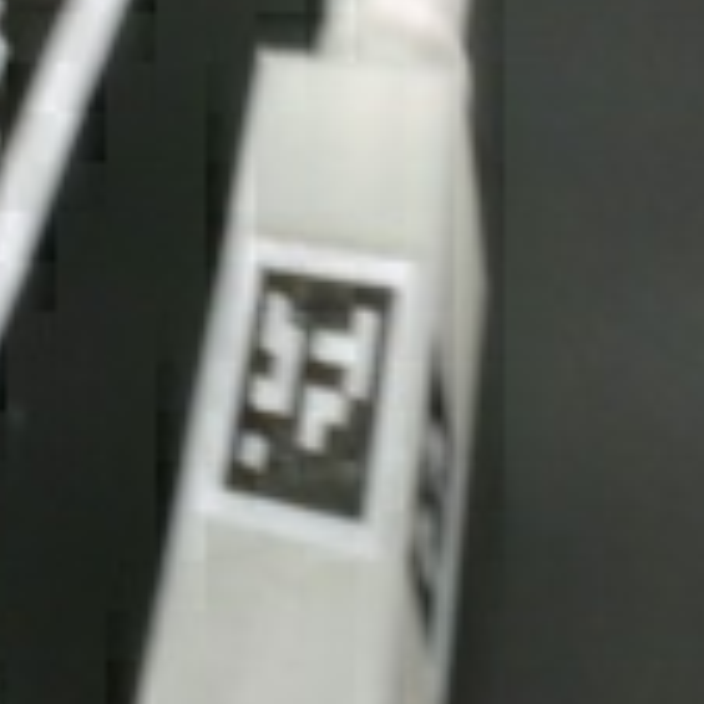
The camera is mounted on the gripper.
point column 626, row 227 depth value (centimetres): 15.8
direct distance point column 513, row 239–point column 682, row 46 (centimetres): 3.4
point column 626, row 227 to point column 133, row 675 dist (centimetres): 8.7
